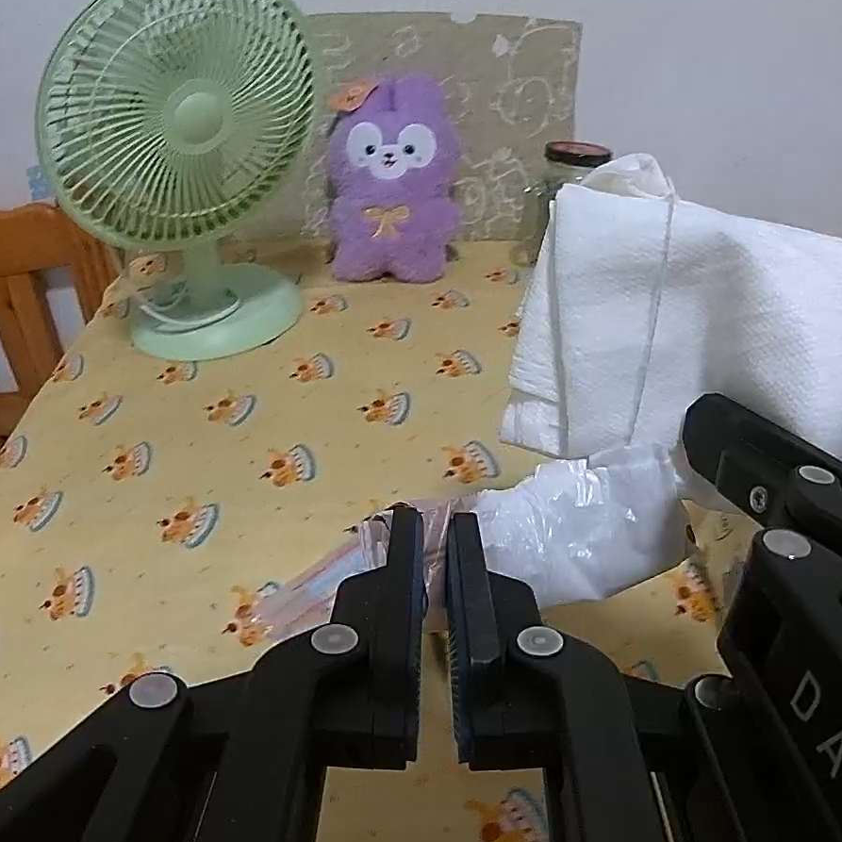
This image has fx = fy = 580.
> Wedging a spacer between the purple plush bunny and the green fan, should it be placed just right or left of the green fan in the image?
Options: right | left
right
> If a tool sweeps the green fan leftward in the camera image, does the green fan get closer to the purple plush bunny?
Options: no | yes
no
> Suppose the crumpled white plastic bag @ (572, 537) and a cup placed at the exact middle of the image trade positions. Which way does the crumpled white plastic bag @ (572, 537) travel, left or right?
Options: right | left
left
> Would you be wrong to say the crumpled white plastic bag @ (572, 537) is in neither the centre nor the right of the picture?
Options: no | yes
yes
